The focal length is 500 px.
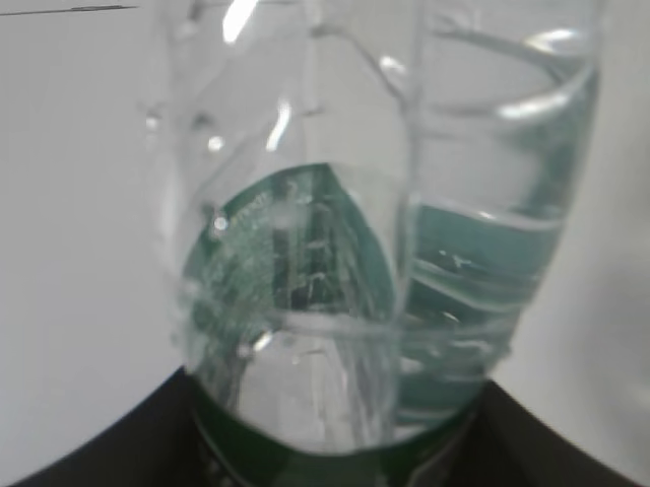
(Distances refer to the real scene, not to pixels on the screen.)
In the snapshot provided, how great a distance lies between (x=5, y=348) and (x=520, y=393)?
0.336m

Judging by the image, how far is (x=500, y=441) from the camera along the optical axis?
0.077 m

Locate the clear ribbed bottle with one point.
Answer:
(355, 254)

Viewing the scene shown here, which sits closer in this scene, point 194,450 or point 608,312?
point 194,450

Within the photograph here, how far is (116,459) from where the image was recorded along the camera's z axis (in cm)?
7.0

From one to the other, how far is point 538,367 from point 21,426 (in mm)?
356

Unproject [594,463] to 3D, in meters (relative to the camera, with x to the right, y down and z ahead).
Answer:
(0.038, 0.034, 0.071)

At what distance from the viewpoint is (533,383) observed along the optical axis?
211 millimetres

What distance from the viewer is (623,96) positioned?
14.9 centimetres

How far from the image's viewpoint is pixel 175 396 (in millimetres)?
88

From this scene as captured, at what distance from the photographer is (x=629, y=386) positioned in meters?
0.156

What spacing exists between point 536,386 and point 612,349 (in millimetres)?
54

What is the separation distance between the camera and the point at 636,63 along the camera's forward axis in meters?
0.142

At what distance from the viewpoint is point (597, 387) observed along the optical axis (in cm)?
17.1

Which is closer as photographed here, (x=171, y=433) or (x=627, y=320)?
(x=171, y=433)

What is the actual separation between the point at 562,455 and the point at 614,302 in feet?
0.350

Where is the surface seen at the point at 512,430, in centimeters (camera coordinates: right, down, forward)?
(3.0, 3.2, 8.0)

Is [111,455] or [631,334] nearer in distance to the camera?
[111,455]
